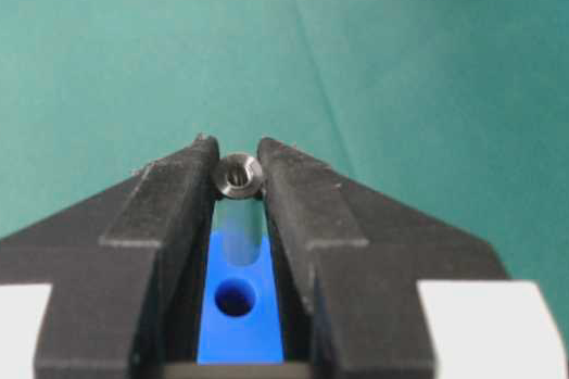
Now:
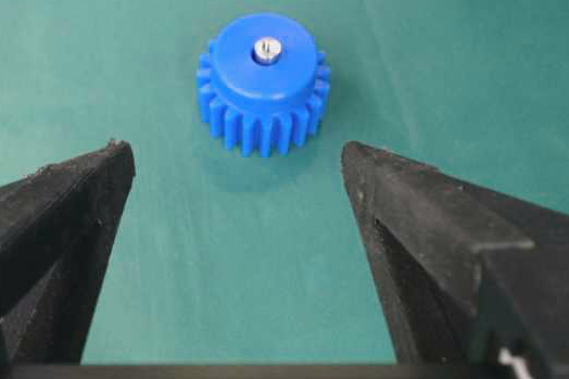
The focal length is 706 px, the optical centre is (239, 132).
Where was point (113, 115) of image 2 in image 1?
hidden
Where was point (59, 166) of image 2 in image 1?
on the gripper
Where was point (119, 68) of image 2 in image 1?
hidden
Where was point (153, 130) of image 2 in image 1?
out of view
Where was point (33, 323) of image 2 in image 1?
on the gripper
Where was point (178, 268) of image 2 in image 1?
out of view
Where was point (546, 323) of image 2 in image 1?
on the gripper
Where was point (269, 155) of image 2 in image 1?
out of view
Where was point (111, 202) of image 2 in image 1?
on the gripper
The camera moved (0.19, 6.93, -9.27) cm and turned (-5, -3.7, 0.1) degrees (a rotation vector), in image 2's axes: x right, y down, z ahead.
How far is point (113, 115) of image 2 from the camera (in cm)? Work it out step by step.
Match in image 1: hidden, so can't triangulate
Depth by eye ≈ 35.8 cm
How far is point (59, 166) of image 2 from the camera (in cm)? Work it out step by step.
Match in image 1: it moves with the camera, so can't triangulate
Depth by eye ≈ 13.1 cm
